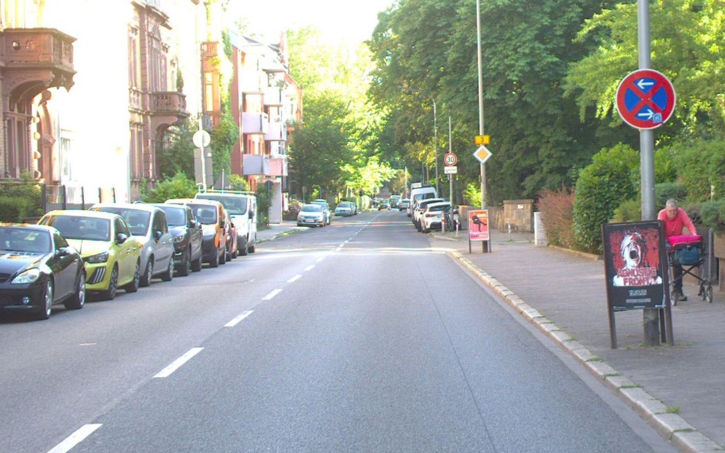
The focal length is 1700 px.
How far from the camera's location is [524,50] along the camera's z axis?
232 ft

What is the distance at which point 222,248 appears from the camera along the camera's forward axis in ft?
140

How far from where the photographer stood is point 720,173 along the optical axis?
27.8m

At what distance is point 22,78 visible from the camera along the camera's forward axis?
4410 centimetres

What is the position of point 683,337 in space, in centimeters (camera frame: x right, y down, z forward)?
(318, 109, 1674)

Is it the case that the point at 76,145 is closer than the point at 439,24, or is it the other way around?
the point at 76,145

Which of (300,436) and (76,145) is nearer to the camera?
(300,436)

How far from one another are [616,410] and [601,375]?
260 centimetres

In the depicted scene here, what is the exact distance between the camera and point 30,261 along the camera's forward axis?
76.7 feet

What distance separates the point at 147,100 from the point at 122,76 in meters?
8.16

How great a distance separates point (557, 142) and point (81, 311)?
51.1 m

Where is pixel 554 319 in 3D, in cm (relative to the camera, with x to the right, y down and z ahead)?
(244, 117, 2149)

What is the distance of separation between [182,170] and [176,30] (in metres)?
6.06

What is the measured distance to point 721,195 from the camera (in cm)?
2780

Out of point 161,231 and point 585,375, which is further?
point 161,231

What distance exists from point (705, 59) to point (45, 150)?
75.7ft

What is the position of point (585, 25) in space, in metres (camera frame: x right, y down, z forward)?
(9.42, -8.47, 71.64)

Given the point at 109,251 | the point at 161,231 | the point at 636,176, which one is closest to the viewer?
the point at 109,251

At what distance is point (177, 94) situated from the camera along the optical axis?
2807 inches

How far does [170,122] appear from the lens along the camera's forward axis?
234ft

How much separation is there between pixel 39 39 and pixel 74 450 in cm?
3485

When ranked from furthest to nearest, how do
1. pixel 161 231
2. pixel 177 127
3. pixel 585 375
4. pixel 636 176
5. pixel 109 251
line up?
pixel 177 127, pixel 636 176, pixel 161 231, pixel 109 251, pixel 585 375

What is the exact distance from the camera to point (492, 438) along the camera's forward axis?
36.1 ft
